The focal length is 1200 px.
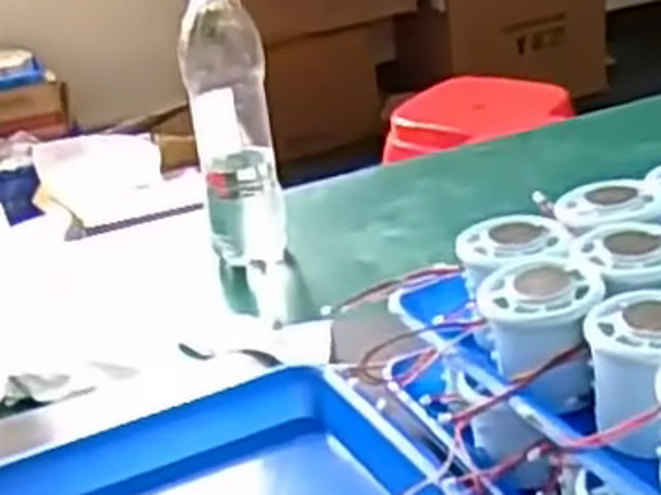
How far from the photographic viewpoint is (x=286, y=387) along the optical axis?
2.352 ft

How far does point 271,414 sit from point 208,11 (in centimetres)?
34.5

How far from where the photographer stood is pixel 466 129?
7.626 ft

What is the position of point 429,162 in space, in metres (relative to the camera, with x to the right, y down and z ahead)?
(0.093, -0.079, 1.128)

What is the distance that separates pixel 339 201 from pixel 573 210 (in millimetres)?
434

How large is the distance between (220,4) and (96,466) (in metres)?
0.384

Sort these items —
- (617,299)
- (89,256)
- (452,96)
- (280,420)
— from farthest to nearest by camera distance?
1. (452,96)
2. (89,256)
3. (280,420)
4. (617,299)

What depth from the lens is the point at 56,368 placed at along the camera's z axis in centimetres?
82.4

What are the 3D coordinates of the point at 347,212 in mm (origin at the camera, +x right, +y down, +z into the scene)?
(14, -31, 1049)

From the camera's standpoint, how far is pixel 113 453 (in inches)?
26.96

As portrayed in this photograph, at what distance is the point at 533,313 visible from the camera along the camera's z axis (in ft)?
1.820

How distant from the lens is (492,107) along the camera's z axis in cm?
236.1

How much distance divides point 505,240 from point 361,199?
0.442 metres

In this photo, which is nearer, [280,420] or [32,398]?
[280,420]

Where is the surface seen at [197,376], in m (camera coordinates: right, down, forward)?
(-0.089, 0.087, 0.800)

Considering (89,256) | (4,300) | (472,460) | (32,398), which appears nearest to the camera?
(472,460)

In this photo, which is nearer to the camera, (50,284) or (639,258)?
(639,258)

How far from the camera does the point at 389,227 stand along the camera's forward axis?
1021 millimetres

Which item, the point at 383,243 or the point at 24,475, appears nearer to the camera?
the point at 24,475

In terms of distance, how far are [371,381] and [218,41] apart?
348 millimetres

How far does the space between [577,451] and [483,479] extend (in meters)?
0.087

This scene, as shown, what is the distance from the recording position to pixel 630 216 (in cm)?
63.1

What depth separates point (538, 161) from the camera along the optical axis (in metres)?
1.107
